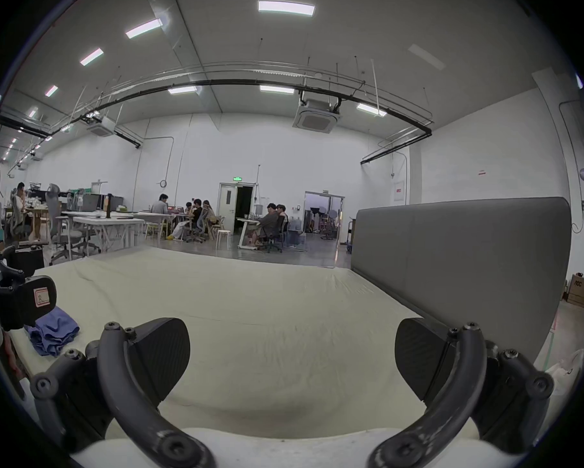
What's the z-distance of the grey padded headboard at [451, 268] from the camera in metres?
0.5 meters
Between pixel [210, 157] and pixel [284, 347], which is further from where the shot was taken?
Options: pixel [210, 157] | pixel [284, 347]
pixel [210, 157]
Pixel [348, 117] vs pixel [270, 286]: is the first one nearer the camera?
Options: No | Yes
No
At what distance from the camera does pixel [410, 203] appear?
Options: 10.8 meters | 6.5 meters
6.5 meters
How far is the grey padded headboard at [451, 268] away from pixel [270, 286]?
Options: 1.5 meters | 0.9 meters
0.9 meters
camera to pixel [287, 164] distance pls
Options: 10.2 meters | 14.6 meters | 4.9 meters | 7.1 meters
7.1 meters
